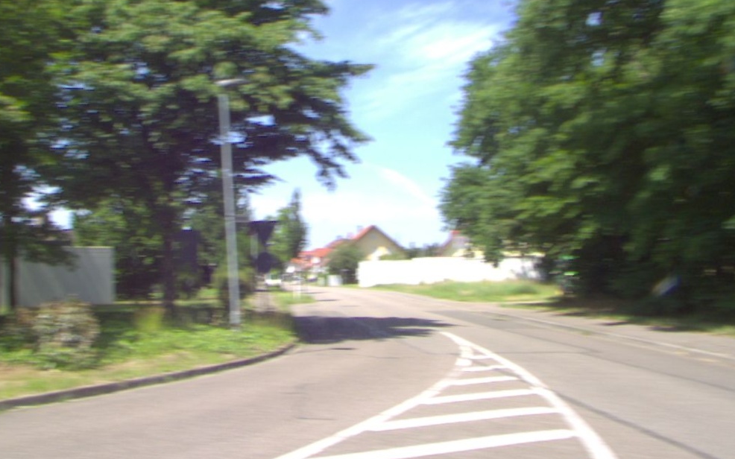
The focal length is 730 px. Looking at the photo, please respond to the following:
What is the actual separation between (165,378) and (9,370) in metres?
2.24

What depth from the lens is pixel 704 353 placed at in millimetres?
13773

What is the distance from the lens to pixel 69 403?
8481mm

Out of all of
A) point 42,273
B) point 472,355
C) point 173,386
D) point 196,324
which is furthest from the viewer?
point 42,273

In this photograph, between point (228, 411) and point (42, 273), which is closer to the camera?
point (228, 411)

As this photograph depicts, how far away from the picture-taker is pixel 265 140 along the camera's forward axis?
1985 centimetres

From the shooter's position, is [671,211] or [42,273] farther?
[42,273]

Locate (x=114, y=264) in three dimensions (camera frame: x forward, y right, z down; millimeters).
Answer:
(30023, -10799, 1407)

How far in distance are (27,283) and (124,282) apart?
7.44 m

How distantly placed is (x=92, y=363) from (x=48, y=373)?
82 cm

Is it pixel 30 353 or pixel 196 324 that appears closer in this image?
pixel 30 353

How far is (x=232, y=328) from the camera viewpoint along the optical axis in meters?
15.7

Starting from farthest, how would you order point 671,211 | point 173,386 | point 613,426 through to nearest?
point 671,211, point 173,386, point 613,426

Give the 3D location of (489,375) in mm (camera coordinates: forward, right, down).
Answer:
(10808, 1725, 2036)

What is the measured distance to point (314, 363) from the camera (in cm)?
1256

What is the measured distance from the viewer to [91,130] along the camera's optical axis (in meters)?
16.1

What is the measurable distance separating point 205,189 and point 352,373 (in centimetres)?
711

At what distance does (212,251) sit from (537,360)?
174ft

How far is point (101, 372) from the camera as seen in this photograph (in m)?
10.2

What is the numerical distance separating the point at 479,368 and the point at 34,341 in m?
7.01

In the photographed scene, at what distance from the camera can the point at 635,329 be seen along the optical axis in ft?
60.2

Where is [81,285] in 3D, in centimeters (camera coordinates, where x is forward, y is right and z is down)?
(2899, -1186, 221)

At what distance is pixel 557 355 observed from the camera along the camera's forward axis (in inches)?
552
